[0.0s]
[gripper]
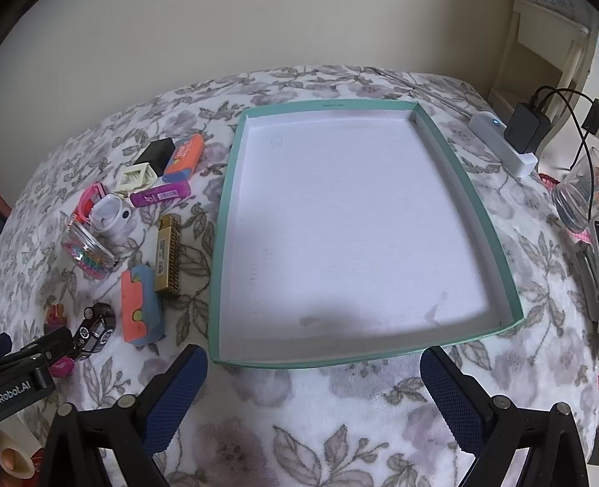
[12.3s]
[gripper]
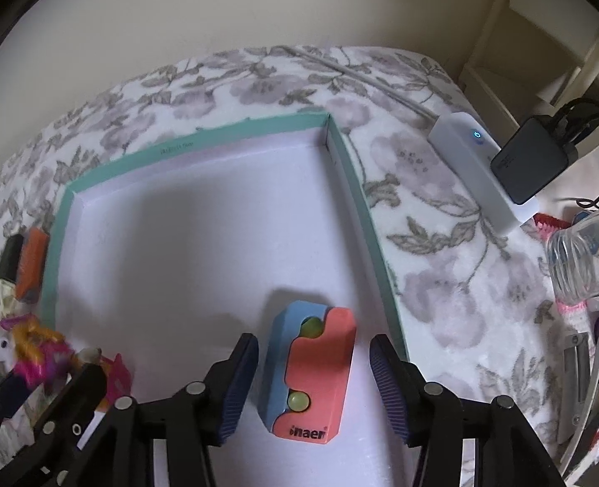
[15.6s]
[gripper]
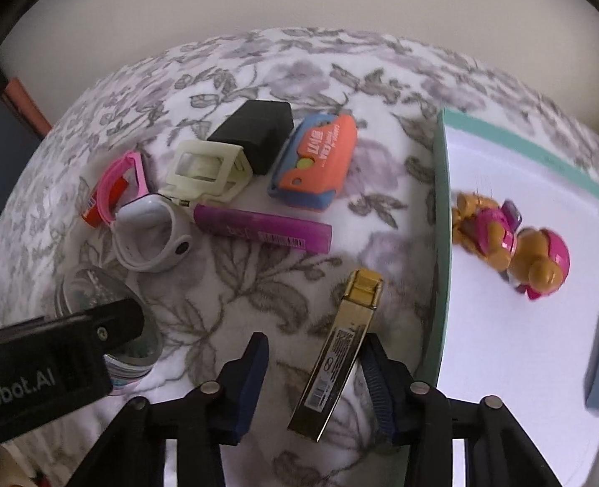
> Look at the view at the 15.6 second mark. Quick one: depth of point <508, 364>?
Estimated at 9.7 centimeters.
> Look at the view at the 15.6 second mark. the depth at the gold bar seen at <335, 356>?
About 10.2 centimeters.
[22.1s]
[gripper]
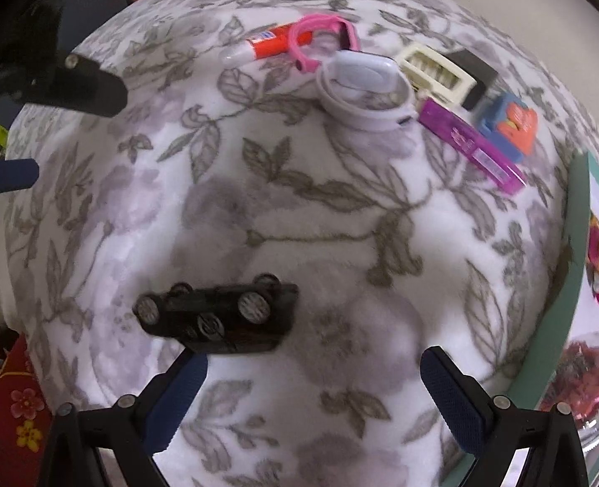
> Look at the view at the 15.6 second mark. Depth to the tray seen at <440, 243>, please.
Roughly 12.0 centimeters from the viewpoint.
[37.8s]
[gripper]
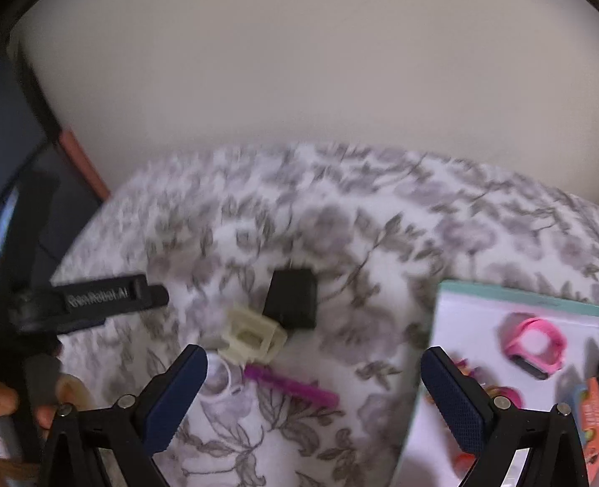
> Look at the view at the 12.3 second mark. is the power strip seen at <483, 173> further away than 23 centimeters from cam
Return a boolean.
False
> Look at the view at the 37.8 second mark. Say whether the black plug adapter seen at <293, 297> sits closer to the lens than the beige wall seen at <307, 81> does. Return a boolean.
True
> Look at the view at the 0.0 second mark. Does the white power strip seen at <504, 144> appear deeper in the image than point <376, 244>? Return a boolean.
True
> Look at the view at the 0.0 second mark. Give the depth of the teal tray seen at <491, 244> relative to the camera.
Around 18.0 centimeters.
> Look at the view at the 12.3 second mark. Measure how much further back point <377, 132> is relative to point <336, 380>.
Close to 9.7 centimeters.
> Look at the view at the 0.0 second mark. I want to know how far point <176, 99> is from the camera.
About 43.2 centimeters from the camera.
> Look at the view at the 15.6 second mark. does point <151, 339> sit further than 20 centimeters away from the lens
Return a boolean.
False
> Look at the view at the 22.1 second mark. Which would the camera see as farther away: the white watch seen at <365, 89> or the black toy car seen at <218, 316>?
The white watch is deeper.
